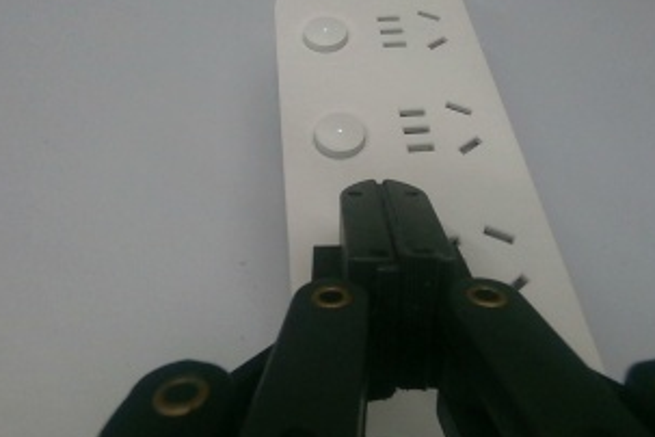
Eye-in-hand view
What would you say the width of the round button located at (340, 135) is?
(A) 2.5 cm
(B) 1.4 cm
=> (B) 1.4 cm
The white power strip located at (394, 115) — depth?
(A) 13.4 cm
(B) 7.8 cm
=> (A) 13.4 cm
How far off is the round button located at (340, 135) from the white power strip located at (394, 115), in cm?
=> 1.8 cm
